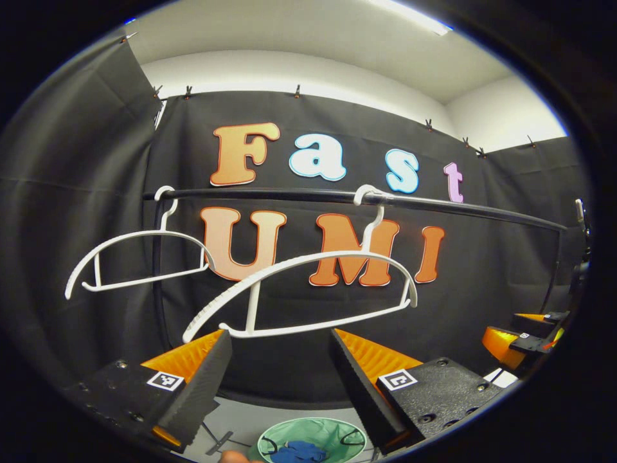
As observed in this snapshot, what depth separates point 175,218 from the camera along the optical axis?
60.7cm

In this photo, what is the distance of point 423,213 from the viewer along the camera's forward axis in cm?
67.5

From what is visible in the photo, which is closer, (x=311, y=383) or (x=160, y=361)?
(x=160, y=361)

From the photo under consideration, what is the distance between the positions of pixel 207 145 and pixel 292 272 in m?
0.61

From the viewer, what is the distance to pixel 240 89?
0.67 m

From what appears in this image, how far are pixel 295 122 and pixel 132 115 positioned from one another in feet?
2.33

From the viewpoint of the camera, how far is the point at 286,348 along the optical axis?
677 millimetres

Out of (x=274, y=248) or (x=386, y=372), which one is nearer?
(x=386, y=372)

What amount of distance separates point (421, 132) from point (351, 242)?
1.923ft

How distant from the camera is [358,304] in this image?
2.306 ft

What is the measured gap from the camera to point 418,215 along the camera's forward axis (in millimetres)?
676

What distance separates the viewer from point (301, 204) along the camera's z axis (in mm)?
677

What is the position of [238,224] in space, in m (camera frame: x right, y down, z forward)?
(-0.229, -0.028, 0.641)

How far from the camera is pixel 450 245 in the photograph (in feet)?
2.20

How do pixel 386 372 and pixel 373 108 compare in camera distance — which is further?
pixel 373 108

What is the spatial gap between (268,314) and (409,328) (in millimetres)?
564

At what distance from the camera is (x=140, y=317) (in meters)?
0.57

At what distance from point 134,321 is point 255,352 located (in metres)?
0.56

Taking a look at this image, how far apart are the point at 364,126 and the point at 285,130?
308 millimetres

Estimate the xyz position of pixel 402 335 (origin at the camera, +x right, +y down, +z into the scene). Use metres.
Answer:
(0.399, 0.469, 0.674)

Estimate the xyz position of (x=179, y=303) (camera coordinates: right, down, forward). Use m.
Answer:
(-0.470, 0.307, 0.608)
